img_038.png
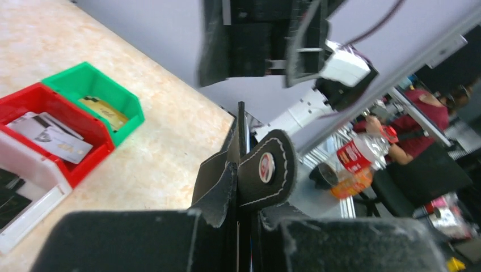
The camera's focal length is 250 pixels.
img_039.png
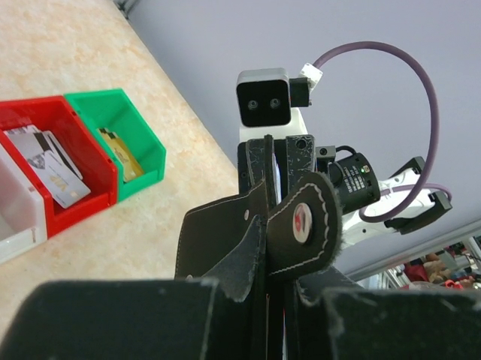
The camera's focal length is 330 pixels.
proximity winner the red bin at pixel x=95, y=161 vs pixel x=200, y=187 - The red bin at pixel x=95, y=161.
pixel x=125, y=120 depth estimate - 0.64 m.
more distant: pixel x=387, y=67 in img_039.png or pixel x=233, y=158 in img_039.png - Pixel x=233, y=158 in img_039.png.
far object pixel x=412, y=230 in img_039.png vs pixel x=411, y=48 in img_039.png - Pixel x=411, y=48 in img_039.png.
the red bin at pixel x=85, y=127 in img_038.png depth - 0.50 m.
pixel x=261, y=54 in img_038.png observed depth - 0.23 m.
